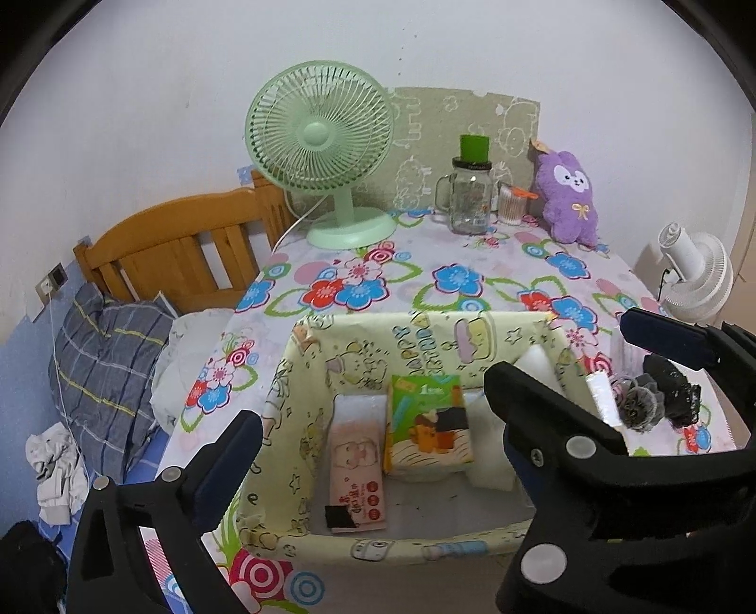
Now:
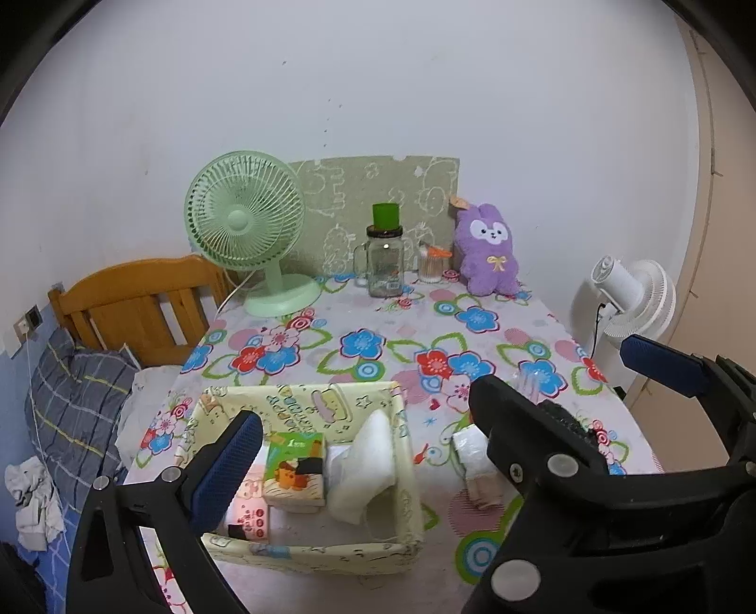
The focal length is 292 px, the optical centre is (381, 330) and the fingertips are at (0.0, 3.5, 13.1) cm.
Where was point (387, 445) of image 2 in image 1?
[557, 387]
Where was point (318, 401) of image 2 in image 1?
[461, 334]
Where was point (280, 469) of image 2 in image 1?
[417, 426]
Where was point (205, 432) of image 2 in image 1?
[299, 381]
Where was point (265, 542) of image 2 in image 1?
[381, 528]
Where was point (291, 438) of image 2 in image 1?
[422, 383]
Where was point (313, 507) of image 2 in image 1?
[447, 474]
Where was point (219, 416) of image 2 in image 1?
[316, 357]
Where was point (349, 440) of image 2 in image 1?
[479, 386]
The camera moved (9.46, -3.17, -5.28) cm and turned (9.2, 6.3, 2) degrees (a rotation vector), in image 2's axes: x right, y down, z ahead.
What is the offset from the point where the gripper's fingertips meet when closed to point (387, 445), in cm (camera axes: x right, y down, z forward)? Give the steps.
In image 1: (557, 387)
Lens distortion: too large to triangulate
Depth ≈ 21.6 cm
Right of the camera ≈ 0.5 cm
Down from the camera ≈ 9.0 cm
From the fingertips = (right, down, depth) - fingertips = (0.5, 9.0, 21.6) - (0.0, 3.5, 13.1) = (0.5, 5.5, 8.5) cm
If I closed now, would that point be between the fingertips? no
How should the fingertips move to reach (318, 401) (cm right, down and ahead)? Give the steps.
In image 1: (461, 334)
Lens distortion: small
With the camera's turn undone = (461, 334) rotated by (-9.2, -6.3, -2) degrees = (429, 379)
Shift in x = 429 - 318 = 111 px
Pixels from centre = 429 - 381 = 48 px
Depth = (focal length · move right - pixels from centre · move ahead) / shift = (292 · 9.46 - 48 · (-5.28)) / 111 = (2762.32 - (-253.44)) / 111 = 3015.76 / 111 = 27.2 cm
Right of the camera ≈ -6.1 cm
Down from the camera ≈ 6.9 cm
From the fingertips = (right, down, depth) - fingertips = (-6.1, 6.9, 27.2) - (0.0, 3.5, 13.1) = (-6.1, 3.4, 14.1) cm
If I closed now, would that point be between the fingertips? no
